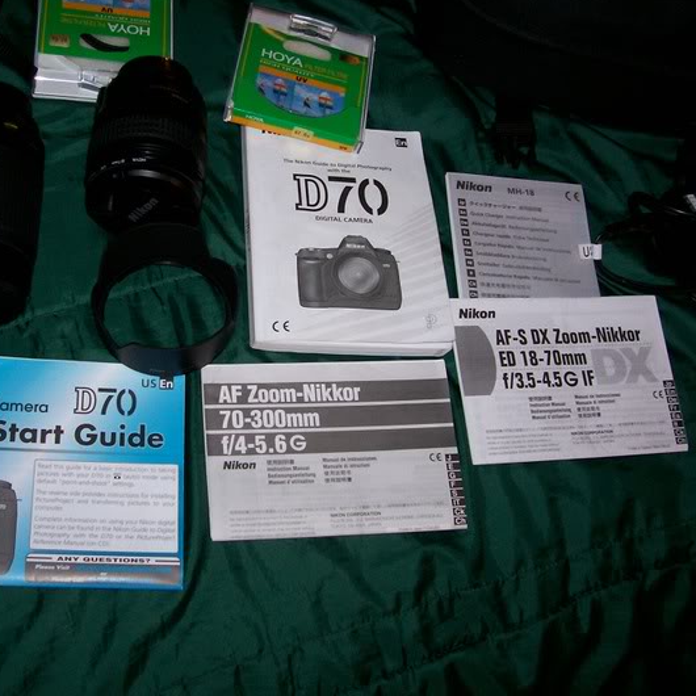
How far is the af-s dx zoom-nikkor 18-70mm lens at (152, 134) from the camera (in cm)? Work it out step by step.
Edges: (144, 56), (144, 223)
Actual size ≈ 10.4 cm
Apparent size = 223 - 56 = 167 px
Focal length ≈ 1030 px
Depth = focal length * actual size / apparent size = 1030 * 10.4 / 167 = 64.1 cm
